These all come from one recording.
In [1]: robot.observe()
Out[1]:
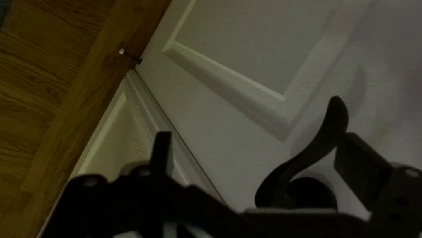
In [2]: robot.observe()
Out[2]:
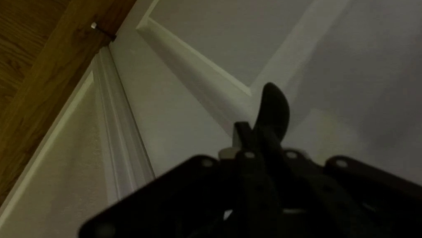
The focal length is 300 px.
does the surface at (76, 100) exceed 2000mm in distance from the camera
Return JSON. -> {"answer": false}
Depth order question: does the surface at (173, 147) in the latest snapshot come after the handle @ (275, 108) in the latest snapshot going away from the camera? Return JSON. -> {"answer": true}
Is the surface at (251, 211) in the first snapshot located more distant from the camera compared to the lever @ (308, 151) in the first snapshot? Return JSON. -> {"answer": false}
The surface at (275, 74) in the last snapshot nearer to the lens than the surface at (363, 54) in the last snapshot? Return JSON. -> {"answer": false}
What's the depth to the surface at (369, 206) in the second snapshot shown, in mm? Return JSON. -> {"answer_mm": 114}
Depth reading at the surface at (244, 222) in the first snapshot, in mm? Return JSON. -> {"answer_mm": 80}
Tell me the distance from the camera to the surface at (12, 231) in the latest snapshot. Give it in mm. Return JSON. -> {"answer_mm": 803}
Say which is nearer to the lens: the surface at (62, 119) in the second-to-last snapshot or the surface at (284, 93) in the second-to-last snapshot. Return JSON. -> {"answer": "surface at (284, 93) in the second-to-last snapshot"}
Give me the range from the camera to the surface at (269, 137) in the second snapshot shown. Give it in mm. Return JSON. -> {"answer_mm": 150}
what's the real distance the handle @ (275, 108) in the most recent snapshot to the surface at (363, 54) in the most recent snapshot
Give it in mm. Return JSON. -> {"answer_mm": 87}
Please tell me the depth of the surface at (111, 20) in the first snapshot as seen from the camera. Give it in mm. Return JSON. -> {"answer_mm": 1009}
